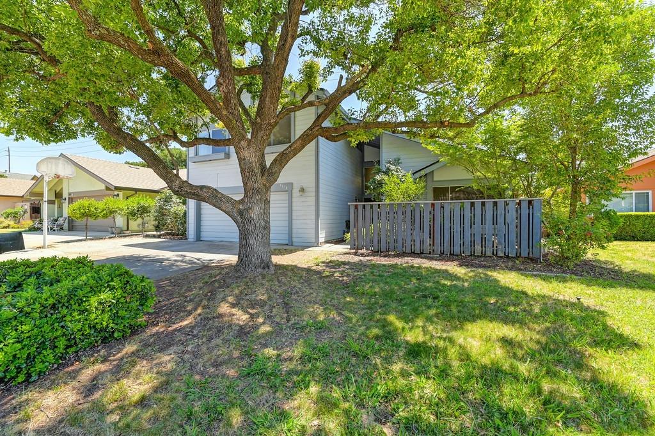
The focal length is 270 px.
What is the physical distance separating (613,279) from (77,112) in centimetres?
1208

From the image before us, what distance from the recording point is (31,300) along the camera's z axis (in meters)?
2.42

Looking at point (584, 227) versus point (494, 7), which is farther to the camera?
point (584, 227)

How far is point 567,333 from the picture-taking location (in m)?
2.99

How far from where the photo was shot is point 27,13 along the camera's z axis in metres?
4.99

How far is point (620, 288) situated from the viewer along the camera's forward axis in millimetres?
4488

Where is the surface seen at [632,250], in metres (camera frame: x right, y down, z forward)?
(9.51, 1.01, 8.30)

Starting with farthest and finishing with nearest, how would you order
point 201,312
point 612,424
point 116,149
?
point 116,149 → point 201,312 → point 612,424

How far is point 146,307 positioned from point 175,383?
4.84 ft

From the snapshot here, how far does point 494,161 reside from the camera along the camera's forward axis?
8031mm

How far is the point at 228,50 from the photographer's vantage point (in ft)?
15.3

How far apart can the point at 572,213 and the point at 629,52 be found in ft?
12.8

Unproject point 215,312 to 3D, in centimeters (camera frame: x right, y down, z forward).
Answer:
(-153, 129, 365)

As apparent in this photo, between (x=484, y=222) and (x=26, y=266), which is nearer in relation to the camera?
(x=26, y=266)

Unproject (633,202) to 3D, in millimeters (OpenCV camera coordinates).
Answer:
(13512, -664, 11773)

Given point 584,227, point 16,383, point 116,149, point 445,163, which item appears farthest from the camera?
point 445,163

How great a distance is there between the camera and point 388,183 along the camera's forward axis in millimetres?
9008

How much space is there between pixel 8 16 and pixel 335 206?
32.7ft

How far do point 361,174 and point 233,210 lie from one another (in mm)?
11059

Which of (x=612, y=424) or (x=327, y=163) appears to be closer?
(x=612, y=424)

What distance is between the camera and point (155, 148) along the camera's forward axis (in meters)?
8.60

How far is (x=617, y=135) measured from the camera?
6555 millimetres

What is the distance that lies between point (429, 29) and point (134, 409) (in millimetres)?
6762
